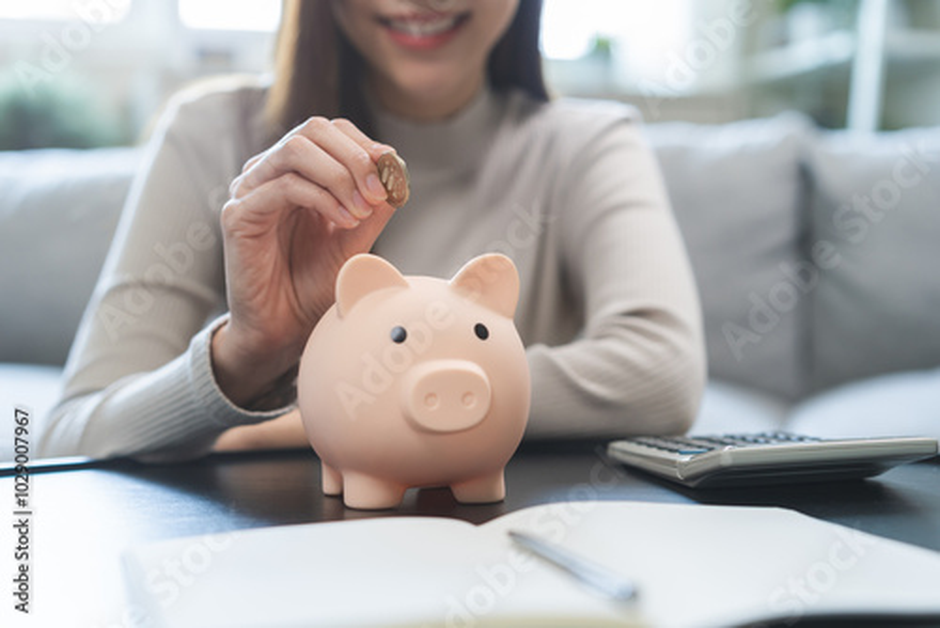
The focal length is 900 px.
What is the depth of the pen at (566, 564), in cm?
33.1
